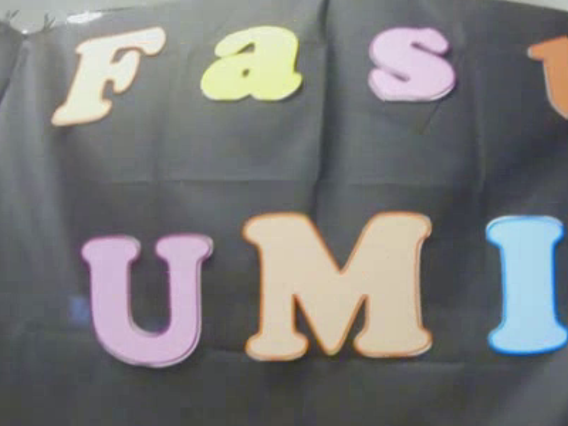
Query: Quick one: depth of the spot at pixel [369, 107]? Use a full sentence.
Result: Along the camera's viewing axis, the spot at pixel [369, 107] is 0.920 m out.
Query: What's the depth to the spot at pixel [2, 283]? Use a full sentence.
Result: Relative to the camera, the spot at pixel [2, 283] sits at a depth of 0.980 m.
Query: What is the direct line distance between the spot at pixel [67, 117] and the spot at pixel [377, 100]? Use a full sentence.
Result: The 3D distance between the spot at pixel [67, 117] and the spot at pixel [377, 100] comes to 0.744 m.
